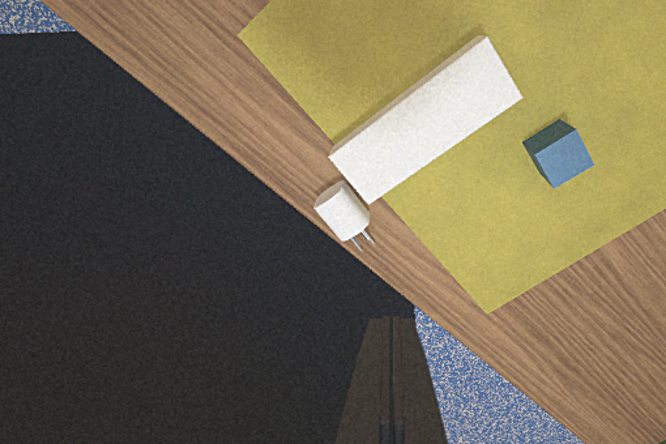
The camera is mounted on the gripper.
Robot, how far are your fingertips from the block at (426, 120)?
0.199 metres.
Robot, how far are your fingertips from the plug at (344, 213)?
0.206 metres.
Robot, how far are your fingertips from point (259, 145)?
0.252 metres.
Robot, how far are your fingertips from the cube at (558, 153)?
0.229 metres.
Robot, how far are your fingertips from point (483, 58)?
0.215 metres.
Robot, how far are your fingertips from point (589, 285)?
0.331 metres.
